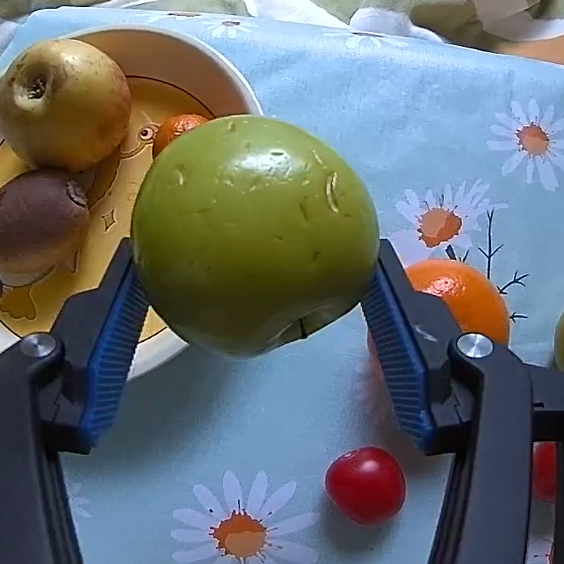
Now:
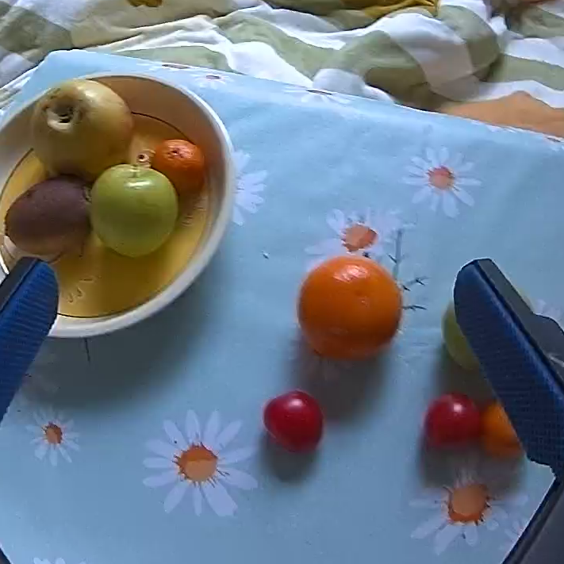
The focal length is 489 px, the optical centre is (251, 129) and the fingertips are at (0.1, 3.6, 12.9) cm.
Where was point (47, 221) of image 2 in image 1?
[22, 231]
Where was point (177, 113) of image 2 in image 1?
[186, 71]
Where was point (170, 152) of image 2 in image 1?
[180, 125]
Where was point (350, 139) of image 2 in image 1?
[414, 93]
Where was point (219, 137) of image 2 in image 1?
[243, 99]
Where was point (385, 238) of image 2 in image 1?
[473, 224]
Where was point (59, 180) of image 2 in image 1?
[37, 175]
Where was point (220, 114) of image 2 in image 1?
[244, 69]
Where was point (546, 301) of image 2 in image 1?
out of view
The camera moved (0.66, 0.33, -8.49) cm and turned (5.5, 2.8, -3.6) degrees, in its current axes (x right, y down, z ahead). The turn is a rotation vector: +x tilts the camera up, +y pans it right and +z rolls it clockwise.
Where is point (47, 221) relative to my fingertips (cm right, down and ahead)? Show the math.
In image 1: (22, 231)
Lens distortion: large, but it has little effect on this depth
With the camera's turn undone = (22, 231) rotated by (-5.5, -2.8, 3.6) degrees = (-22, 268)
Disparity in x = -22 − 47 = -69 px
Pixels from centre = -22 − 251 = -273 px
Depth = (focal length × move right − pixels from centre × move ahead) ÷ disparity = (489 × 0.66 − (-273) × (-8.49)) ÷ (-69) = (322.74 − 2317.77) ÷ (-69) = -1995.03 ÷ (-69) = 28.9 cm
Right of the camera ≈ -13.1 cm
Down from the camera ≈ 5.9 cm
From the fingertips = (right, down, depth) − fingertips = (-13.1, 5.9, 28.9) − (0.1, 3.6, 12.9) = (-13.2, 2.3, 16.0) cm
Would the fingertips close on that exact spot? no
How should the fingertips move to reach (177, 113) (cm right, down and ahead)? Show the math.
In image 1: (186, 71)
Lens distortion: too large to triangulate
Depth ≈ 34.9 cm
Right of the camera = (x − centre x) × depth ÷ focal length = (177 − 251) × 34.9 ÷ 489 = -5.3 cm
Down from the camera = (y − centre y) × depth ÷ focal length = (113 − 129) × 34.9 ÷ 489 = -1.1 cm
From the fingertips = (right, down, depth) − fingertips = (-5.3, -1.1, 34.9) − (0.1, 3.6, 12.9) = (-5.4, -4.7, 22.0) cm
Would the fingertips close on that exact spot? no
